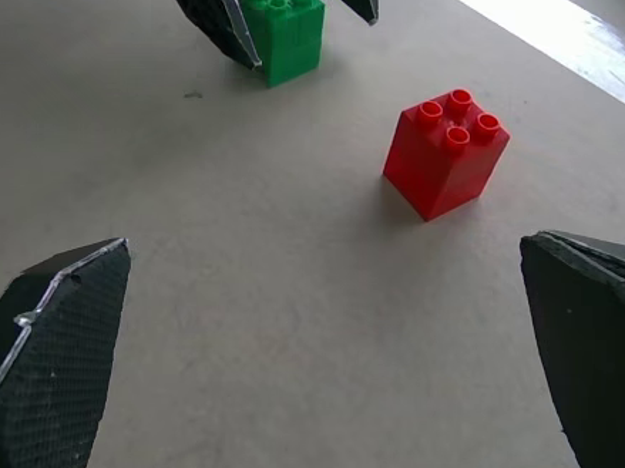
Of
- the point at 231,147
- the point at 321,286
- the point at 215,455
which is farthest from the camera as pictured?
the point at 231,147

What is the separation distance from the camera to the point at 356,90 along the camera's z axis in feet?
0.894

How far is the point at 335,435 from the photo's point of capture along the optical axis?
18.0 cm

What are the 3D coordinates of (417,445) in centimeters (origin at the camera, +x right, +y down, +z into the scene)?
(3.3, 6.6, 18.1)

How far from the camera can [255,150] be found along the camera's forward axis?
24.4cm

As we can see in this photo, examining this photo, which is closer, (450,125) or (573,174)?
(450,125)

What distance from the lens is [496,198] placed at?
242 mm

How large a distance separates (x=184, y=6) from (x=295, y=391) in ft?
0.568

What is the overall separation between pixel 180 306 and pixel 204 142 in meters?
0.080

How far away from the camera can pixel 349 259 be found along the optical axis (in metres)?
0.217

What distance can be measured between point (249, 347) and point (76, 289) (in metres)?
0.121

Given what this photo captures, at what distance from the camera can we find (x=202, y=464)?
171 mm

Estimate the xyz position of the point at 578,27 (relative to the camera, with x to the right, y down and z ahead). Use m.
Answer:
(0.153, -0.119, 0.320)

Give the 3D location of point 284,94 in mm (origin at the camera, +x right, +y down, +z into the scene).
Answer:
(-14, -67, 266)

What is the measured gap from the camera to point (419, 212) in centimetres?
23.3

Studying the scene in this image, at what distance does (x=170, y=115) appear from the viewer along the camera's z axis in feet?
0.823

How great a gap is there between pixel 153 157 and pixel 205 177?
26 millimetres

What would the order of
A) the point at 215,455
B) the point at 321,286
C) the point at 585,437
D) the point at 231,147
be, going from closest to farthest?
the point at 585,437 < the point at 215,455 < the point at 321,286 < the point at 231,147

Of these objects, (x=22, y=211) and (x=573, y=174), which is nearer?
(x=22, y=211)

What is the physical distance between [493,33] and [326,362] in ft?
0.713

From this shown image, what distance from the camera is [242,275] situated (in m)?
0.208

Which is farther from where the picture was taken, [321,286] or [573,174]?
[573,174]

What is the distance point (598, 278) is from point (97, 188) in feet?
0.638
